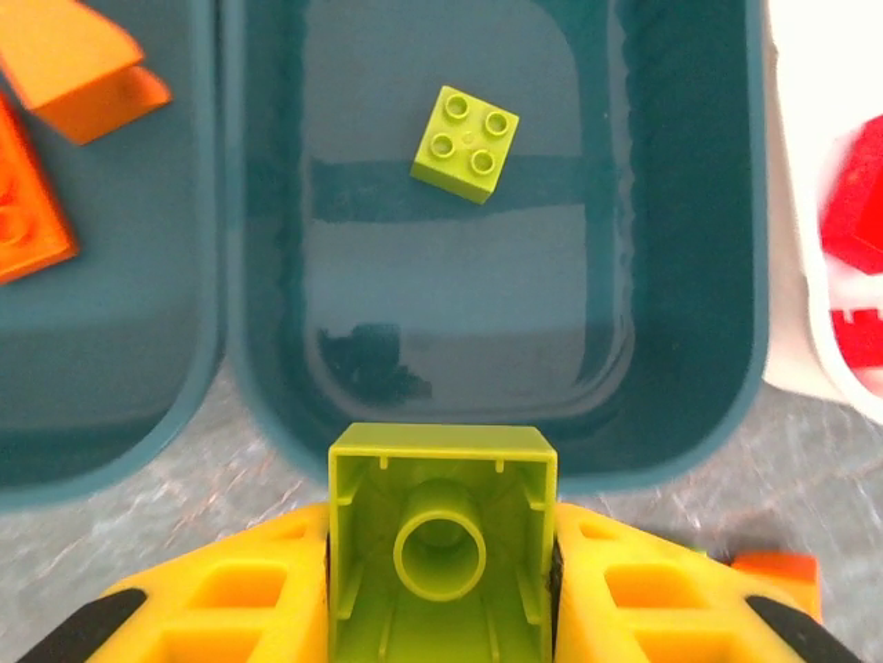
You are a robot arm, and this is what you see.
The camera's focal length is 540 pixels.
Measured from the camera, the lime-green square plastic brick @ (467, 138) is 0.203m away.
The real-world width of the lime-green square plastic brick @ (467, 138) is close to 0.031m.
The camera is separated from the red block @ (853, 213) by 0.230m.
